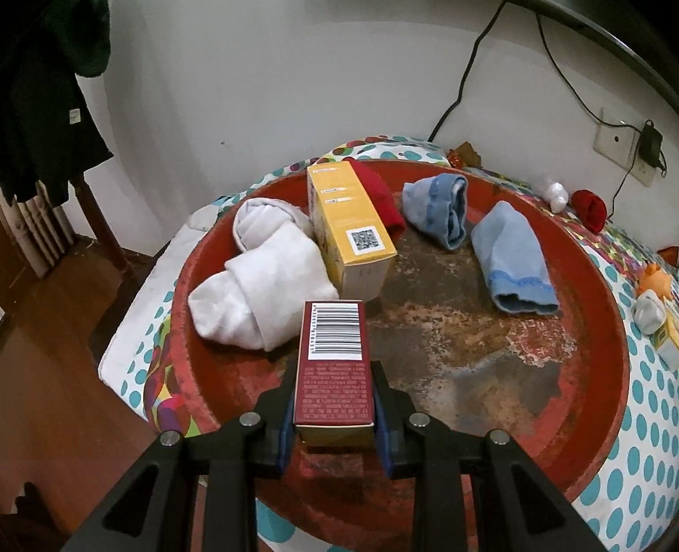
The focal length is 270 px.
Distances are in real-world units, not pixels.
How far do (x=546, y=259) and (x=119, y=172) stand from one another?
123.8 cm

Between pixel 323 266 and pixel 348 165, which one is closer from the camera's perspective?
pixel 323 266

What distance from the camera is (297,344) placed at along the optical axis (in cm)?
15.6

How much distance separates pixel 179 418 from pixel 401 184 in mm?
299

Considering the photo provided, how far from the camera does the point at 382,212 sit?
0.190 meters

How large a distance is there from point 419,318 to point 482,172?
335mm

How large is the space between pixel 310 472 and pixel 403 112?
479 mm

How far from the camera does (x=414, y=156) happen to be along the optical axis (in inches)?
13.07

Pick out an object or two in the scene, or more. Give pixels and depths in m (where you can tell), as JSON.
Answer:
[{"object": "yellow box", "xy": [350, 230], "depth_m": 0.148}, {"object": "maroon box", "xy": [333, 357], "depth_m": 0.099}, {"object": "red cloth", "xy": [378, 190], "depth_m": 0.201}, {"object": "red tray", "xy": [601, 343]}]

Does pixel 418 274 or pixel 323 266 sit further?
pixel 418 274

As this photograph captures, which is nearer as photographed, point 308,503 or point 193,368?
point 308,503

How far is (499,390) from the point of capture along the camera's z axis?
13.0cm

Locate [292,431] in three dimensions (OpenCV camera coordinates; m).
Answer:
(-0.016, 0.053, 0.080)

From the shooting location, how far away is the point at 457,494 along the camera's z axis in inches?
1.64

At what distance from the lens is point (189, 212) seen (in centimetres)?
74.4

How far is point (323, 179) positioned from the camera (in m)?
0.170

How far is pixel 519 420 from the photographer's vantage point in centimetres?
11.4

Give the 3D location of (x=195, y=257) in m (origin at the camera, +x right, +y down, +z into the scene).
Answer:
(-0.094, -0.014, 0.160)
